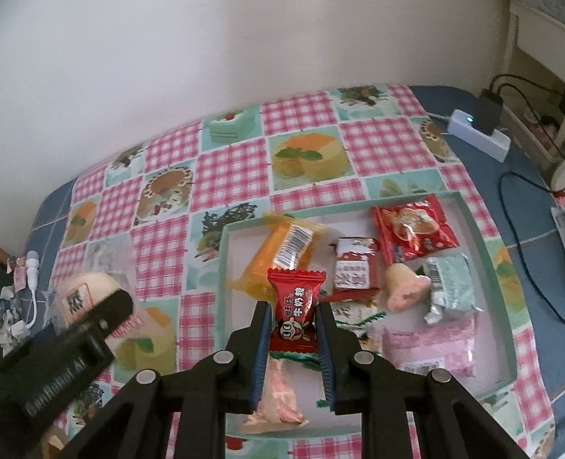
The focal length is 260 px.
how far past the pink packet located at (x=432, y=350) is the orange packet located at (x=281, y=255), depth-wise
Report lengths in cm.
Looks like 7.1cm.
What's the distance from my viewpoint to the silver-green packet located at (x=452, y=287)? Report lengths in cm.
About 19.9cm.
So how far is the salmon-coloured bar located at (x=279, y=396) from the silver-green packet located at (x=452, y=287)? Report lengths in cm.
Roughly 18.5cm.
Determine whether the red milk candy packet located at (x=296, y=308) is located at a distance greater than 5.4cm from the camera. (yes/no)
Yes.
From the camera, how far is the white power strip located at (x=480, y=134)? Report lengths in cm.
About 30.0cm from the camera.
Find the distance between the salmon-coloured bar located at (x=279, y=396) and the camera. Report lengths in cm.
Roughly 17.9cm from the viewpoint.
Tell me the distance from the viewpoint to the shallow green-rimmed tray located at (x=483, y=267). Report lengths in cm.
Roughly 21.5cm.
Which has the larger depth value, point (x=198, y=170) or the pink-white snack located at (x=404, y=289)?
I think point (x=198, y=170).
